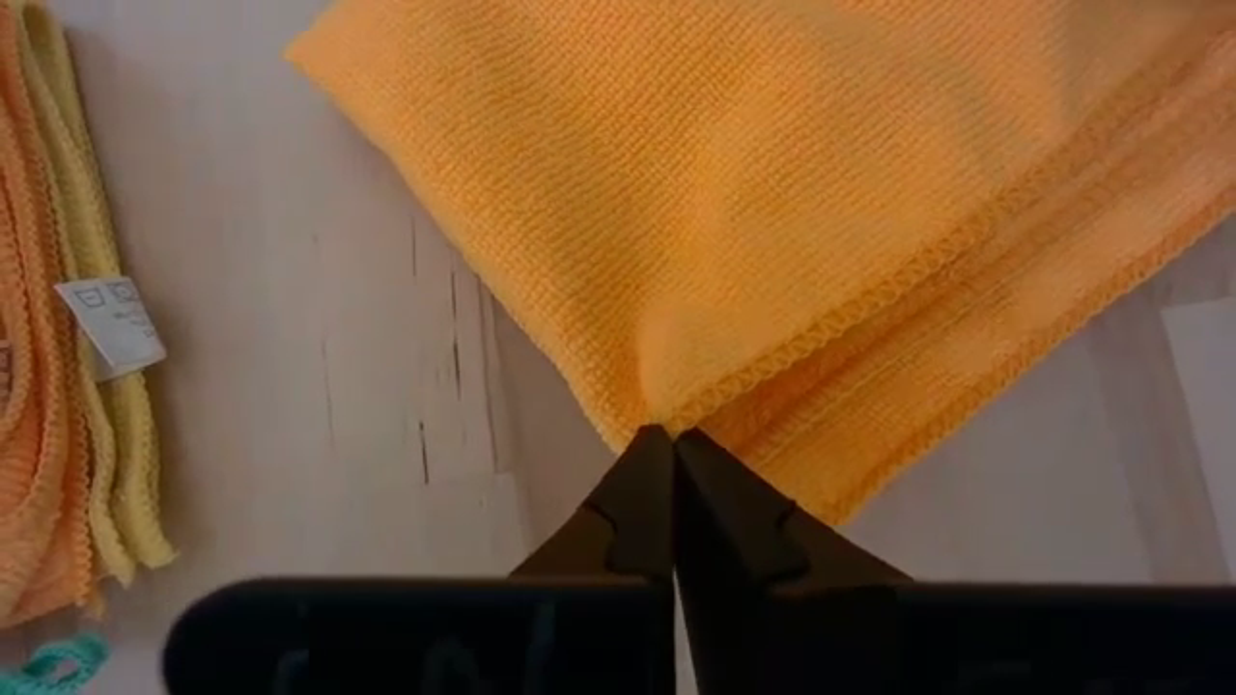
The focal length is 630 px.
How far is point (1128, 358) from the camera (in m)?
0.129
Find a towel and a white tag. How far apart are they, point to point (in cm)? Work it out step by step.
Towel: at (796, 205), depth ~ 12.0 cm
White tag: at (105, 300), depth ~ 13.6 cm
Difference across the image ~ 14.8 cm
Depth difference = 13.6 - 12.0 = 1.6 cm
Distance = sqrt(difference across the image**2 + depth difference**2) = sqrt(14.8**2 + 1.6**2) = 14.9 cm
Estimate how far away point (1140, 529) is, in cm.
12.6
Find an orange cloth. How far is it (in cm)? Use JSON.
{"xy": [45, 456], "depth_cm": 12.7}
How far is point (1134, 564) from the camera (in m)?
0.125
